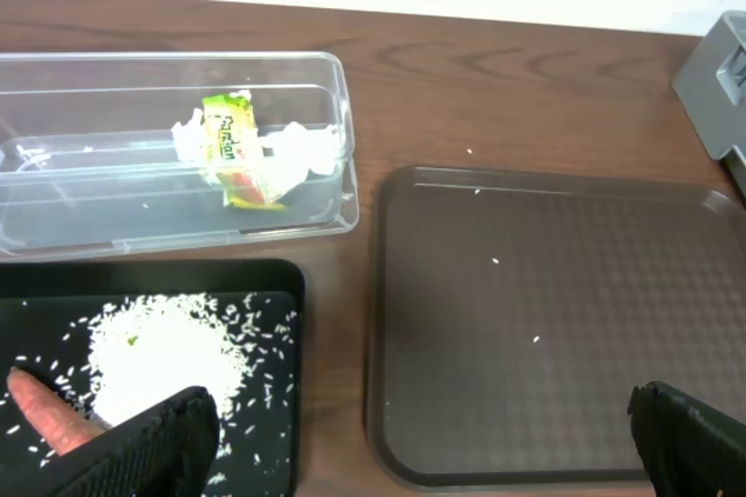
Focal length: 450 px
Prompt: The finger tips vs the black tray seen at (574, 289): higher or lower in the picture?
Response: Lower.

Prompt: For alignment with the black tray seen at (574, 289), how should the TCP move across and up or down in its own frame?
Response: 145 mm to the right / 150 mm down.

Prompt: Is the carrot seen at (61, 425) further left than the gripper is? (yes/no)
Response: Yes.

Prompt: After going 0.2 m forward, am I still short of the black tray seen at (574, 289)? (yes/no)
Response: Yes.

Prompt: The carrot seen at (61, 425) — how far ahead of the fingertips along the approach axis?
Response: 144 mm.

